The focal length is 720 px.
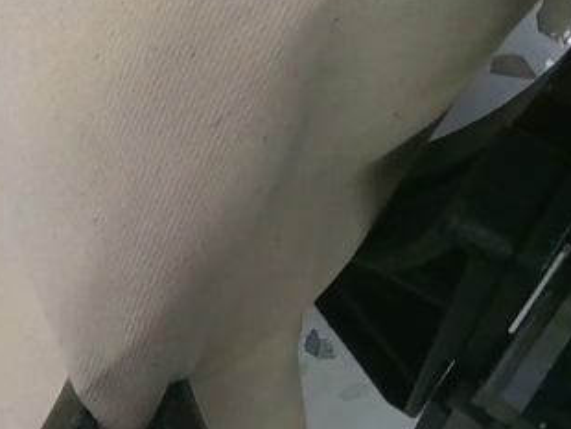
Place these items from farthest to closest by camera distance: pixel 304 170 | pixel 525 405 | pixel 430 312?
pixel 430 312 > pixel 304 170 > pixel 525 405

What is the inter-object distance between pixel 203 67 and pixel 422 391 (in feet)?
0.33

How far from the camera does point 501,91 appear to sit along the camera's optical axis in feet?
0.77

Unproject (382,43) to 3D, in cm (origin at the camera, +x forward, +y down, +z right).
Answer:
(11.7, -2.7, 1.5)

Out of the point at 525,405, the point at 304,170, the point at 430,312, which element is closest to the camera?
the point at 525,405

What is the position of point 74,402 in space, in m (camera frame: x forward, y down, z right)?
(0.113, 0.031, -0.035)

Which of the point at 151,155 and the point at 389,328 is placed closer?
the point at 151,155

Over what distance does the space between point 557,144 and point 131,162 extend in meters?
0.07

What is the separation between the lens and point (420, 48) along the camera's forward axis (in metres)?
0.12

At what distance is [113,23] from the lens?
0.369 ft

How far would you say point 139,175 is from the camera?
0.11 m

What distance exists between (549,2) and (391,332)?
11.0 cm

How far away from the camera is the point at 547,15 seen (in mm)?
226

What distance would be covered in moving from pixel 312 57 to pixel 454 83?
0.03 m

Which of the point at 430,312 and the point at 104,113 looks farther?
the point at 430,312

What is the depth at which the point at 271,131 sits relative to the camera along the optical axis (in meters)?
0.12

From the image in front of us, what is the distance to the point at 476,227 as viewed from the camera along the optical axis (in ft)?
0.38

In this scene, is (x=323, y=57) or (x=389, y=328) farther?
(x=389, y=328)

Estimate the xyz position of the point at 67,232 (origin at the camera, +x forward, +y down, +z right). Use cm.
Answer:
(11.9, 0.3, -3.7)

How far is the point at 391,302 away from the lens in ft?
0.61

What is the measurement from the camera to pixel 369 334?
0.20 metres

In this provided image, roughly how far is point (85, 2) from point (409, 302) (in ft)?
0.35
